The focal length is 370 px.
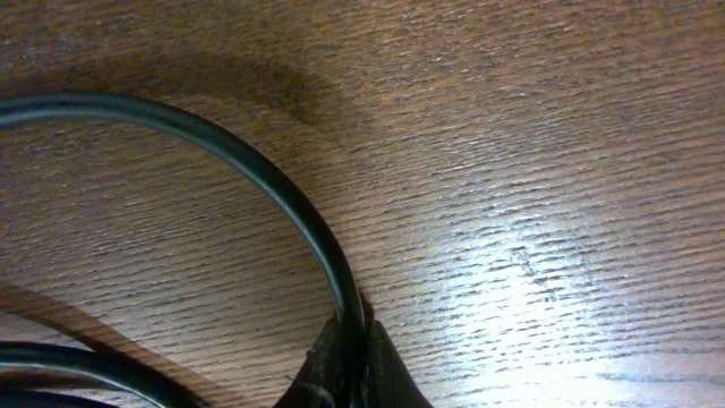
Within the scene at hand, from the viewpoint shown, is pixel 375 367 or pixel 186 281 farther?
pixel 186 281

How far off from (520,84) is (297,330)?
0.083 metres

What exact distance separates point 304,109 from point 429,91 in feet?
0.093

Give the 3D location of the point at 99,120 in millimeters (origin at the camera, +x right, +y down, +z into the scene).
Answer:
(-58, -18, 81)

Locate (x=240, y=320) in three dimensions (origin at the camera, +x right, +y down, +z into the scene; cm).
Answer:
(-3.2, 3.1, 9.8)

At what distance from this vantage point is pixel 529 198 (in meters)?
0.091

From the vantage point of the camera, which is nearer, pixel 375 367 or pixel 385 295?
pixel 375 367

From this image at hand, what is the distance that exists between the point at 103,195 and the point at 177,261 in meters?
0.023

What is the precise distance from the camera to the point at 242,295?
0.096 metres

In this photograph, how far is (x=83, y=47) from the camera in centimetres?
7.7

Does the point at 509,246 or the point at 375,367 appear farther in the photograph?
the point at 509,246

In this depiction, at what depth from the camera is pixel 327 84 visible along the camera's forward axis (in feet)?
0.265

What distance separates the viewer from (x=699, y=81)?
8.4cm

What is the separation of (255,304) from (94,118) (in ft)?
0.186

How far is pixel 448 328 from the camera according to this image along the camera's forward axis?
3.96 inches

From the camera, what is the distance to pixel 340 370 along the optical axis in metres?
0.070

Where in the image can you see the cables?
[284,187]

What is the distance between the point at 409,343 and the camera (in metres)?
0.102
